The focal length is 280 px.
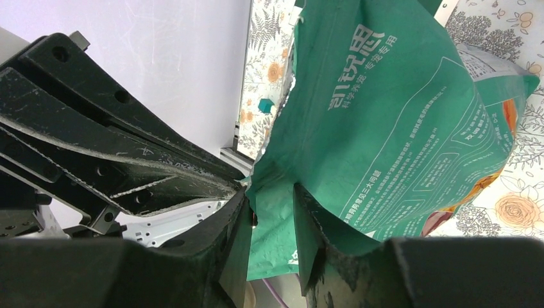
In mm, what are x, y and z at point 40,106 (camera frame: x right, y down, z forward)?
(-107, -23, 125)

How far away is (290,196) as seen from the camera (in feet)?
0.526

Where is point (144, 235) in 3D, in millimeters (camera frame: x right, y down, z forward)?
(-219, 131, 462)

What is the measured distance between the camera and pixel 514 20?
1.039 feet

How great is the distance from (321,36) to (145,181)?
0.122 m

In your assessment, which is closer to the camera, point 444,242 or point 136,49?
point 444,242

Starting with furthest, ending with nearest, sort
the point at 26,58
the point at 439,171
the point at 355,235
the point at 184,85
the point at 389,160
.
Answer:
the point at 184,85
the point at 439,171
the point at 389,160
the point at 26,58
the point at 355,235

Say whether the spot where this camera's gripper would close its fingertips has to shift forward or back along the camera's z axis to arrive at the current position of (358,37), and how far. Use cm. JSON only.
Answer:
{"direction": "back", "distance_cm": 2.0}

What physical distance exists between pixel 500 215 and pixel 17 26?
2.759 feet

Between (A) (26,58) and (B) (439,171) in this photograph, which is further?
(B) (439,171)

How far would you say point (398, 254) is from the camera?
0.033 metres

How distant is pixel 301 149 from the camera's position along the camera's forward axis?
14.3 cm

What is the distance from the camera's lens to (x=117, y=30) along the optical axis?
611 mm

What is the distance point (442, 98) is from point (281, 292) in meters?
0.636

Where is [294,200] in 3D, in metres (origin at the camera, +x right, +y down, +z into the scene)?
(0.011, 0.023, 0.150)

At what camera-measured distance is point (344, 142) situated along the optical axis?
0.539 ft

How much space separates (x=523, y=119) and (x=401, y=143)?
0.259m

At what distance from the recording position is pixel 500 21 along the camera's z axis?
0.326 meters

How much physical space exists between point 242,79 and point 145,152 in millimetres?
745

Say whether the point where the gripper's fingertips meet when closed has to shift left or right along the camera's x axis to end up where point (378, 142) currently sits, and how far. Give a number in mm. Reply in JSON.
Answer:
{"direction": "right", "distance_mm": 64}

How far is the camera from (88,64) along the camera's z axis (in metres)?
0.142

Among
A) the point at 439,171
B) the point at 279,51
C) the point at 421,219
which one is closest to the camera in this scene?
the point at 439,171

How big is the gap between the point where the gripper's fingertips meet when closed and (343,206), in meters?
0.061

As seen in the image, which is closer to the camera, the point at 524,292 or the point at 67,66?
the point at 524,292

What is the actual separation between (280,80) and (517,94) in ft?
1.478

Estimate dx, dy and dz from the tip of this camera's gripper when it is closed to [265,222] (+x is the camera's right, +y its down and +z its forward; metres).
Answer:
(-0.005, 0.021, 0.017)

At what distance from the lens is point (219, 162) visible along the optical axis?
5.91 inches
